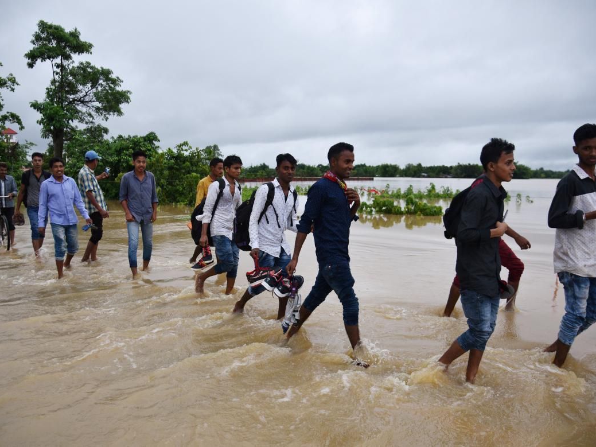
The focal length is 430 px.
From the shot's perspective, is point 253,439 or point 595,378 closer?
point 253,439

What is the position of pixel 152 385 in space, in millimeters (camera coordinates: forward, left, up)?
(3525, 1205, -1337)

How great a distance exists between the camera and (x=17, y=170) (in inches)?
1141

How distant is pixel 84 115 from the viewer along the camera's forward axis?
30.1m

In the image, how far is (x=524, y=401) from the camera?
342cm

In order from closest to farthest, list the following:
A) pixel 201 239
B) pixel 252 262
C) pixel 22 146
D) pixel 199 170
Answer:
pixel 201 239 → pixel 252 262 → pixel 199 170 → pixel 22 146

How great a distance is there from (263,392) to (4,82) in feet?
114

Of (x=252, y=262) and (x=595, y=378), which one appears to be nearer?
(x=595, y=378)

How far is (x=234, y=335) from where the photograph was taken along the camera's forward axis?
4824 mm

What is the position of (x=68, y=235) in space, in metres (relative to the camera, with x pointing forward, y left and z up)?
(7.67, 4.14, -0.22)

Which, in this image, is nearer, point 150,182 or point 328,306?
point 328,306

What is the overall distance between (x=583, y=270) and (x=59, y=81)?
32.9m

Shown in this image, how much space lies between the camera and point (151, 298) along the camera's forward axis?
6205mm

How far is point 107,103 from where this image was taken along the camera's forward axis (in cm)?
3065

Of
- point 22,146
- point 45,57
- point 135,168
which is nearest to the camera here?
point 135,168

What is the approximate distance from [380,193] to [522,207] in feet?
27.2

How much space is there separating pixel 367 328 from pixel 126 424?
295 centimetres

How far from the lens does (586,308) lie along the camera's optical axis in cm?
395

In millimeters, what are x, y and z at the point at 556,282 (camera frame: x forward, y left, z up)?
(6951, -4118, -942)

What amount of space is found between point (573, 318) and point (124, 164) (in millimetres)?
24284

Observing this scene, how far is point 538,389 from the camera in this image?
11.8 ft

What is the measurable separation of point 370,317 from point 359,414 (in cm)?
243

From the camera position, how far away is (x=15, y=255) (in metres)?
9.51
